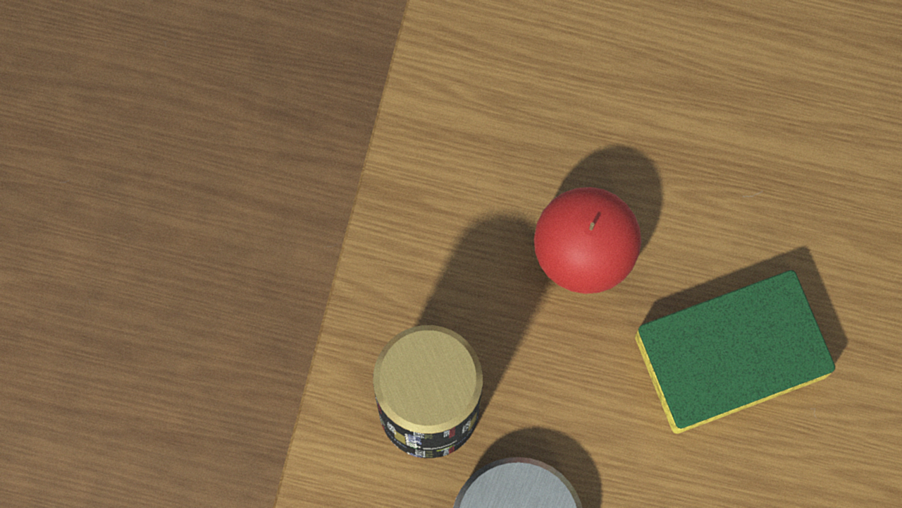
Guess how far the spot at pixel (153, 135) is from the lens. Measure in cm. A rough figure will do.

221

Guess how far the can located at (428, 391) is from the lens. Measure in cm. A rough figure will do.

117

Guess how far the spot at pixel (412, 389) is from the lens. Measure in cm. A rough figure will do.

117

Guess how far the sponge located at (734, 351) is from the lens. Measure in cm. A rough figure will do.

128

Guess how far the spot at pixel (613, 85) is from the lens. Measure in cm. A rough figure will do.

135

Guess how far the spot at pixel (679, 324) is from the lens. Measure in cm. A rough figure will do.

128

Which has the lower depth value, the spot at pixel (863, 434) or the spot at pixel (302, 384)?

spot at pixel (863, 434)

